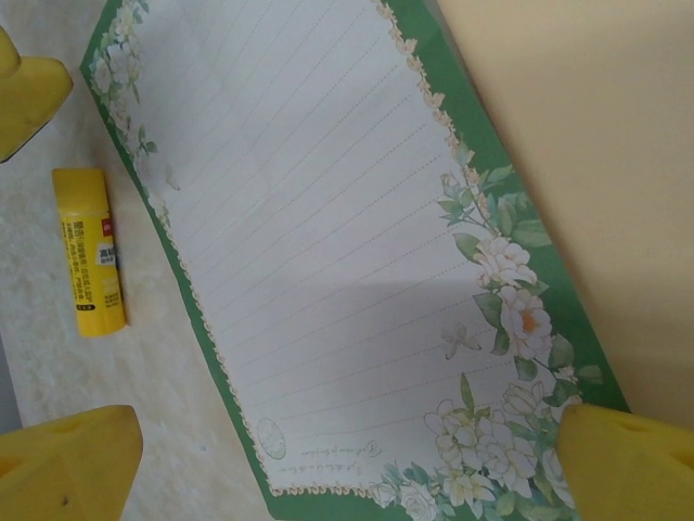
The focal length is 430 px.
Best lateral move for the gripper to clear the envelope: left.
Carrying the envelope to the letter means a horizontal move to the left in the frame.
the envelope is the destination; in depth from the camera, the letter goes closer
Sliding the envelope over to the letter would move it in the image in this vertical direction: down.
